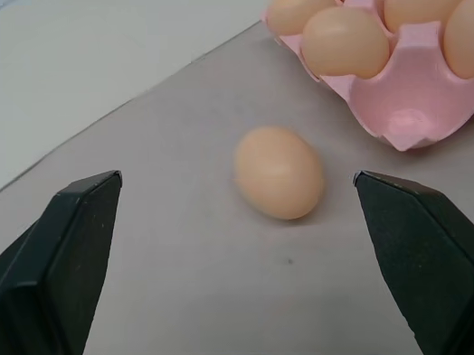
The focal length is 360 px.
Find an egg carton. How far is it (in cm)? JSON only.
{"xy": [408, 101], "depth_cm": 17.2}
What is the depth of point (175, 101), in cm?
25.4
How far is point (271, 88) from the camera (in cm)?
22.7
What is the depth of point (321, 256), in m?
0.154
